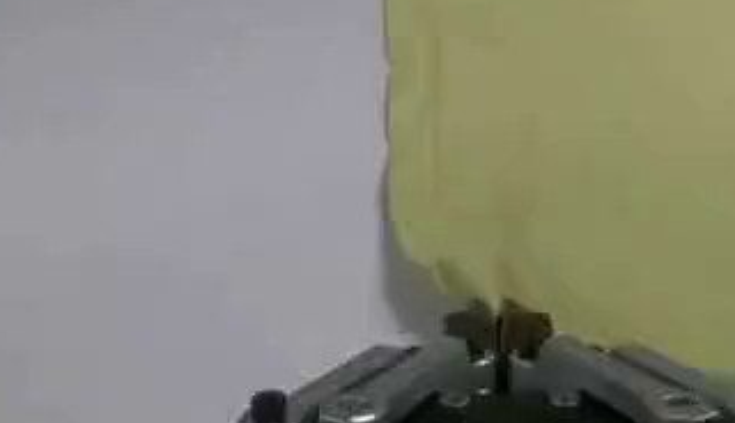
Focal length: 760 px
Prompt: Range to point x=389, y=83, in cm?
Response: 38.5 cm

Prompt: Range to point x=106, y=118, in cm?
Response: 38.1 cm

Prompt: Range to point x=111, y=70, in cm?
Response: 42.5 cm

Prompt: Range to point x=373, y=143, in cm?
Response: 35.0 cm

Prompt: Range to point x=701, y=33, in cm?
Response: 42.9 cm

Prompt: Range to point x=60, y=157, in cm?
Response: 35.3 cm

